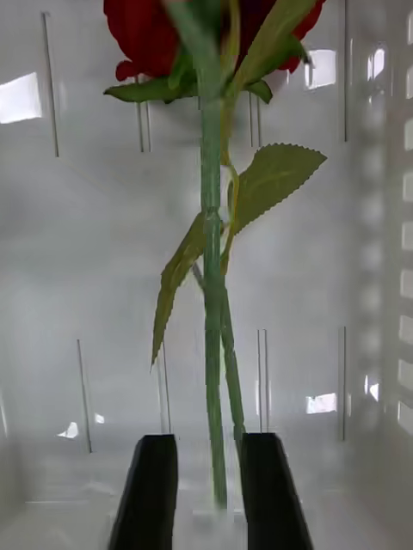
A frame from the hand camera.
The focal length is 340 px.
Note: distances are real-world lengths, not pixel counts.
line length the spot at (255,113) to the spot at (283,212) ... 2.5 inches
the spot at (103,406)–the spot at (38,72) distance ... 8.6 inches
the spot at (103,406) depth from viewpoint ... 9.2 inches
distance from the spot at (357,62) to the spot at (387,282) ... 5.3 inches
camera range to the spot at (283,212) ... 8.4 inches
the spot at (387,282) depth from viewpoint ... 8.5 inches
